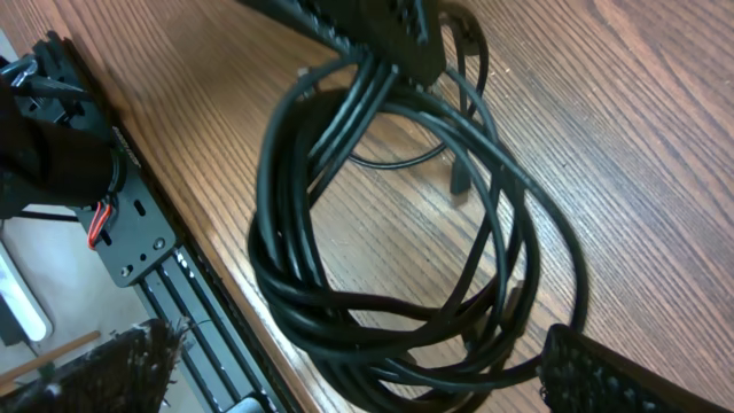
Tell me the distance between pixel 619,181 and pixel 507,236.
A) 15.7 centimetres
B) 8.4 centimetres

B) 8.4 centimetres

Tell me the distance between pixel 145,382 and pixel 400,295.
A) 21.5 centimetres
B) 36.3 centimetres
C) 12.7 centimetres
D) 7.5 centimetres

A) 21.5 centimetres

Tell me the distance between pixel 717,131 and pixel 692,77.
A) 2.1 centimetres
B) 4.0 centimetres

B) 4.0 centimetres

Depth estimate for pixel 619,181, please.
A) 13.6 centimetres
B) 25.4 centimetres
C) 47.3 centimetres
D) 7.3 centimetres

B) 25.4 centimetres

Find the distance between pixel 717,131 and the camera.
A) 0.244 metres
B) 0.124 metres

A) 0.244 metres

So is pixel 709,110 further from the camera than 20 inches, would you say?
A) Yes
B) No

B) No

